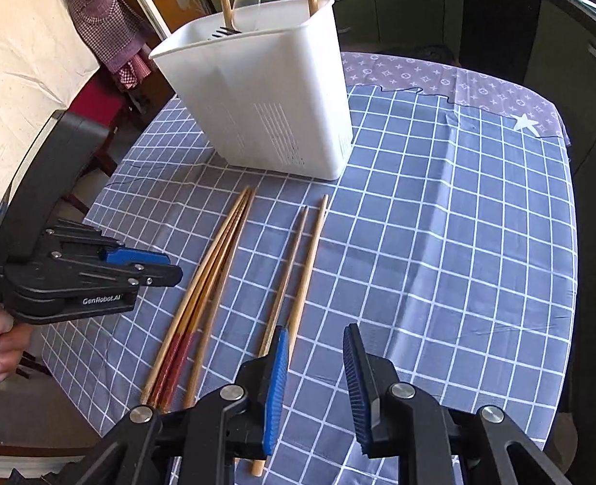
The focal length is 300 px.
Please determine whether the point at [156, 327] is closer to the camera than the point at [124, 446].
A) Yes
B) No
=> B
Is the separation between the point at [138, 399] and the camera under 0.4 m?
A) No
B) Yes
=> B
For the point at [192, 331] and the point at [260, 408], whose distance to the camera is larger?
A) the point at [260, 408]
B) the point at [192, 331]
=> B
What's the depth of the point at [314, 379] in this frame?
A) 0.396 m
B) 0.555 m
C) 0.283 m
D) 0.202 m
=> D
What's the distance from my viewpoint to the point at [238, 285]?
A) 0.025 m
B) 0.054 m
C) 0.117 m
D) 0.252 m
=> D
